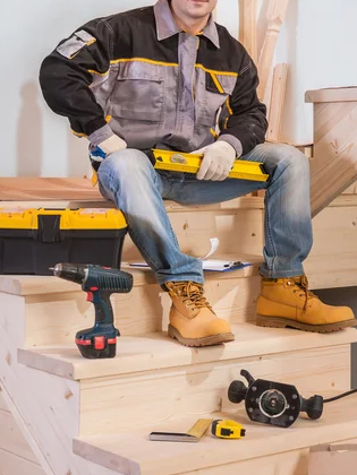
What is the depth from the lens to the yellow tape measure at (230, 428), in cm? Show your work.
Opposite edges: (211, 429), (245, 430)
Real span across the line of sight ~ 7.8 cm
Span in pixels = sqrt((245 - 211)**2 + (430 - 429)**2) = 34 px
Focal length ~ 1050 px
Depth = focal length * real span / span in pixels = 1050 * 7.8 / 34 = 240.9 cm
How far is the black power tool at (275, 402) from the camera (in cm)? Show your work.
Opposite edges: (228, 387), (320, 416)
Real span across the line of sight ~ 22.8 cm
Span in pixels = sqrt((320 - 228)**2 + (416 - 387)**2) = 96 px
Depth = focal length * real span / span in pixels = 1050 * 22.8 / 96 = 249.4 cm
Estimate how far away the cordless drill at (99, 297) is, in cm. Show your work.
Opposite edges: (91, 264), (91, 358)
Real span across the line of sight ~ 21.5 cm
Span in pixels = 358 - 264 = 94 px
Depth = focal length * real span / span in pixels = 1050 * 21.5 / 94 = 240.2 cm
